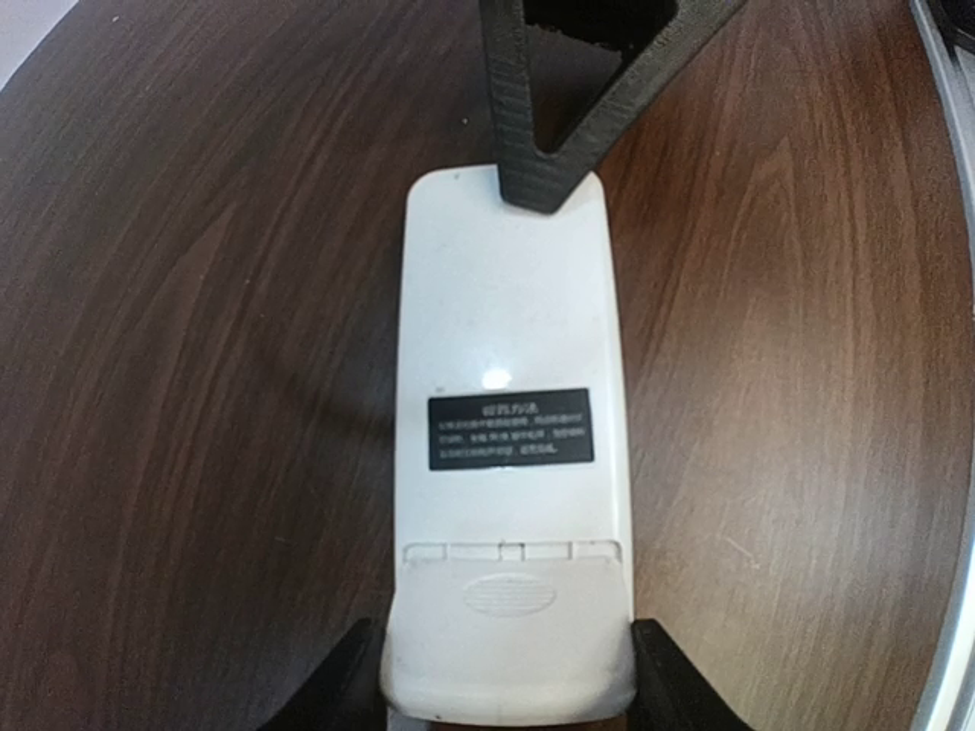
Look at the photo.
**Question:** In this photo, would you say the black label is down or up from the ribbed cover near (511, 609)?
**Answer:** up

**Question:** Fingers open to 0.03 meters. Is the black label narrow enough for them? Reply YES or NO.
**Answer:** YES.

